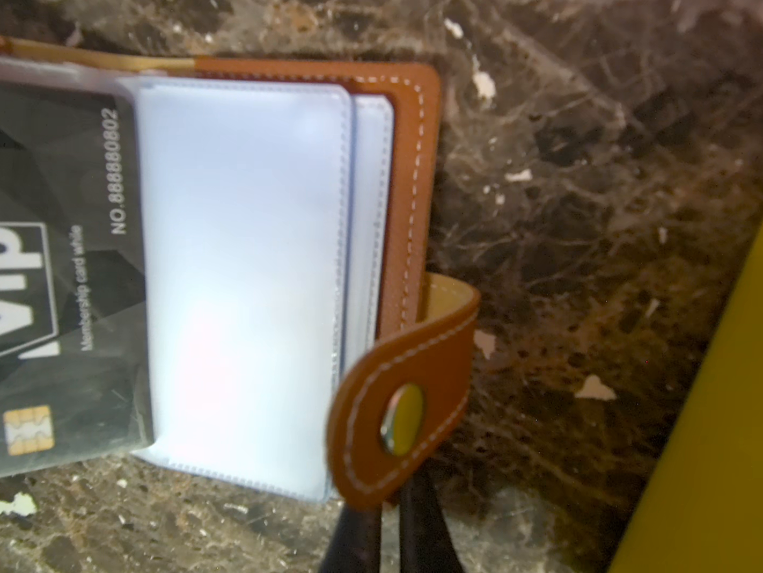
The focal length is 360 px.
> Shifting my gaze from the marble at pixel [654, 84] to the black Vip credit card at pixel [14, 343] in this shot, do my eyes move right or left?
Left
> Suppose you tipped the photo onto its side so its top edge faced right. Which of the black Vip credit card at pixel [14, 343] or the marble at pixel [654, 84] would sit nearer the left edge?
The black Vip credit card
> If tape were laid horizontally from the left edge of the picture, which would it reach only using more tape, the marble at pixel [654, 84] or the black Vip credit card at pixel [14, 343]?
The marble
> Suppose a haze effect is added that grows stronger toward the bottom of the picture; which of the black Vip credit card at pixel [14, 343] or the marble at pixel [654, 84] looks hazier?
The black Vip credit card
